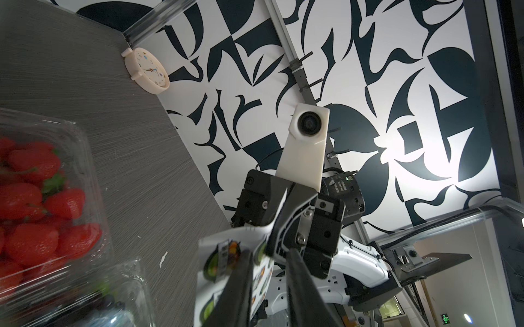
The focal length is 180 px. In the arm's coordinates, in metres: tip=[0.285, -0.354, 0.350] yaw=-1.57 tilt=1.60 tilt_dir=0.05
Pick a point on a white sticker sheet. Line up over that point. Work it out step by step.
White sticker sheet: at (224, 255)
Spot straight below the gripper: (265, 261)
Offset right in the image ≈ -0.021 m
Offset up in the image ≈ -0.008 m, after correcting for the viewing angle (in raw pixels, the point is above the landing spot)
Image right, in the arm's axes = (cos(yaw), sin(yaw)) = (cos(-1.57), sin(-1.57)) = (0.001, -1.000)
Image up, in the arm's axes = (-sin(yaw), cos(yaw)) = (1.000, 0.001)
Move = offset right · image right + offset up · image up = -0.021 · (0.001, -1.000) + (-0.008) · (1.000, 0.001) = (-0.008, 0.021) m
Target = tip + move = (0.285, -0.354) + (-0.008, 0.021) = (0.277, -0.333) m
Length of the move = √((-0.008)² + 0.021²) = 0.022 m
Lined up before the move (within 0.02 m)? 0.022 ≥ 0.02, so no
